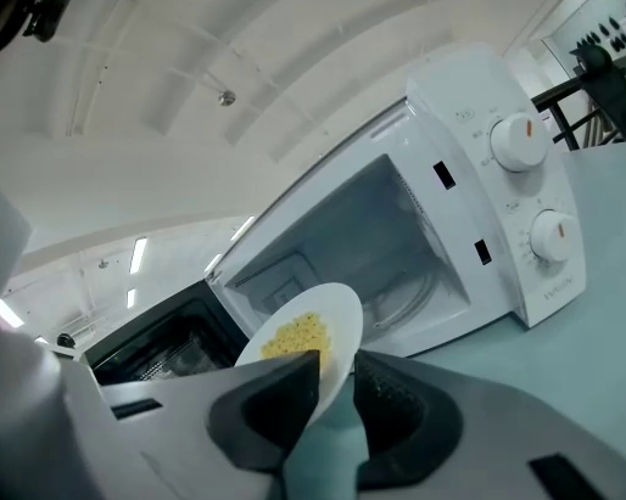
- viewer distance to the plate at (x=342, y=313) (centimetres): 13
- the surface at (x=480, y=239) depth (centimetres): 13
- farther object (the surface at (x=294, y=190) | the surface at (x=205, y=128)): surface at (x=205, y=128)
- the surface at (x=251, y=128) z distance from camera (centimetres): 298
